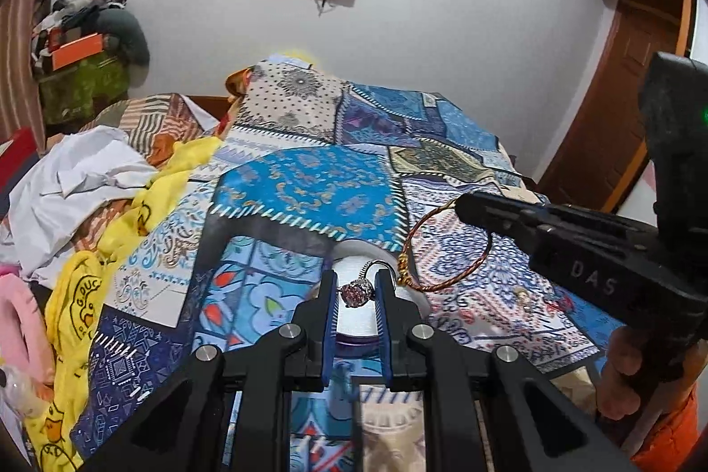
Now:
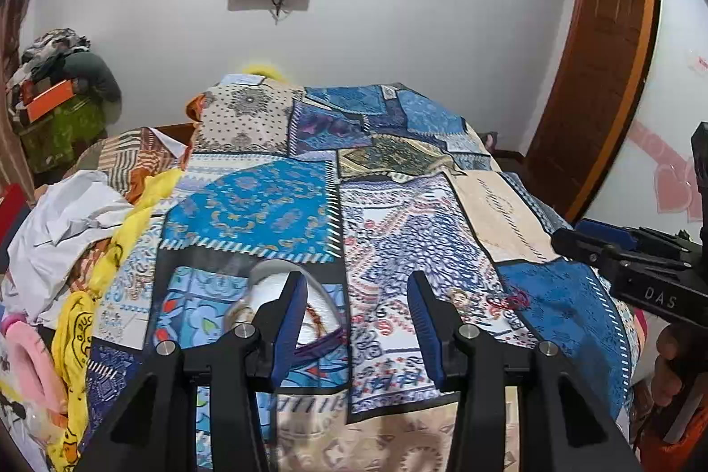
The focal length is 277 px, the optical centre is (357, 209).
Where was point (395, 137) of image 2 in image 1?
[440, 143]
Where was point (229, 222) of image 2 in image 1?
[296, 196]
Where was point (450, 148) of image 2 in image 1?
[486, 163]
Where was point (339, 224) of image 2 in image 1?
[406, 216]
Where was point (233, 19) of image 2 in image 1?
[277, 4]
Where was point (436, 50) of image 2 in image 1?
[470, 67]
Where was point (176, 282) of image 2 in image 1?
[233, 253]
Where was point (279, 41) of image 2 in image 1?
[319, 33]
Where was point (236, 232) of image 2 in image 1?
[304, 207]
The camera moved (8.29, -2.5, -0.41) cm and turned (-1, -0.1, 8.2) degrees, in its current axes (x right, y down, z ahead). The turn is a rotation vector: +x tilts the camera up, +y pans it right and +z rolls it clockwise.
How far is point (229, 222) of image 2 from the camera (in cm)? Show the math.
In image 1: (296, 196)
Lens distortion: too large to triangulate
Depth ≈ 30.2 cm
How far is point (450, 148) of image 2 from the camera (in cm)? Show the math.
In image 1: (486, 163)
Lens distortion: too large to triangulate
Depth ≈ 67.6 cm
